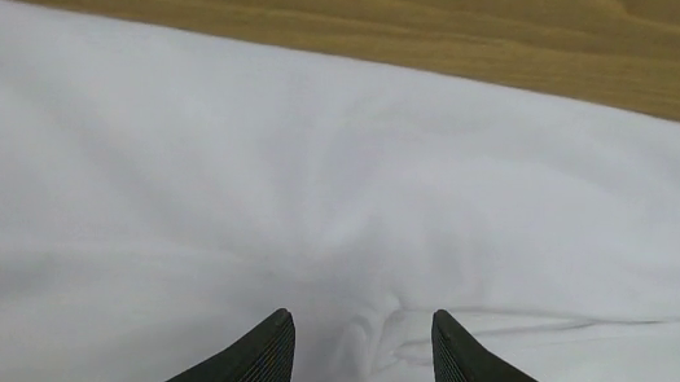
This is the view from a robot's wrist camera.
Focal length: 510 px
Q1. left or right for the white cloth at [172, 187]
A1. Left, I think.

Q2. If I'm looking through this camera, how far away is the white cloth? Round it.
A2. Around 7 in.

